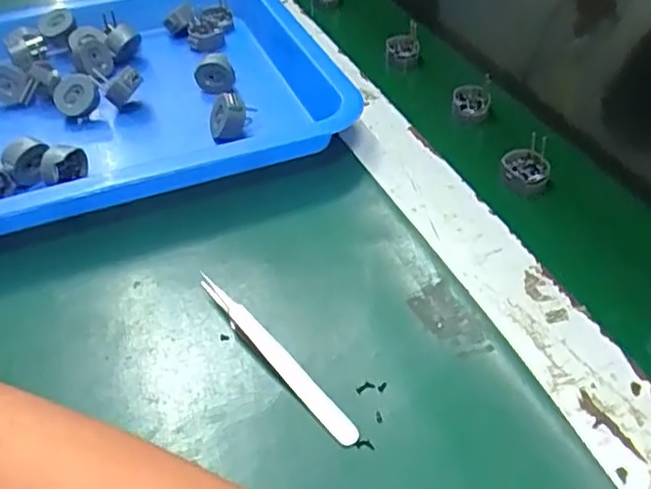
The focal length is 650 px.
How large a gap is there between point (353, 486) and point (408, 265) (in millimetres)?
114

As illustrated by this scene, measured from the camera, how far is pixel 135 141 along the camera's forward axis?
1.413 feet

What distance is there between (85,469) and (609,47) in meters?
1.207

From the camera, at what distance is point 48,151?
0.377 meters

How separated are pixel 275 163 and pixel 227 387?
167 millimetres

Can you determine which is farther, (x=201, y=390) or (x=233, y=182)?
(x=233, y=182)

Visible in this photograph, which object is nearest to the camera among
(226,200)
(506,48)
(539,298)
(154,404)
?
(154,404)

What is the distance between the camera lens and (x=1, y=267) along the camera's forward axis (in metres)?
0.349

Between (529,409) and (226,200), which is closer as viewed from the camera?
(529,409)

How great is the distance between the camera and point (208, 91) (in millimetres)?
461

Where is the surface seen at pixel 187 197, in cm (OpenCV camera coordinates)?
(-8.3, -2.8, 38.9)

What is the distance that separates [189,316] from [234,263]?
4.2cm

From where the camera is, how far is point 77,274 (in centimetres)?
34.6

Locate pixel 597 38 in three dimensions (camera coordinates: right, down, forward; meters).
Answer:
(0.489, -0.370, 1.170)

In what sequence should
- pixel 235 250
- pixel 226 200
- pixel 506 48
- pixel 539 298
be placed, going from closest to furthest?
1. pixel 539 298
2. pixel 235 250
3. pixel 226 200
4. pixel 506 48

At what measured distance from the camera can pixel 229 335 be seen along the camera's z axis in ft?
1.005

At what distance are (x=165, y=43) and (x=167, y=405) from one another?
36.1 centimetres

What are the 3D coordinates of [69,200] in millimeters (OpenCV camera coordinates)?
(-136, -23, 341)

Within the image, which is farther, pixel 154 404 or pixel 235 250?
pixel 235 250

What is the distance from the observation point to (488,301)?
31.9 centimetres

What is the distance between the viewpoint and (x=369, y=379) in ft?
0.929

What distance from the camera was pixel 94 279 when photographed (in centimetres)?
34.1

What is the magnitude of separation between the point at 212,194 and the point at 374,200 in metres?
0.100
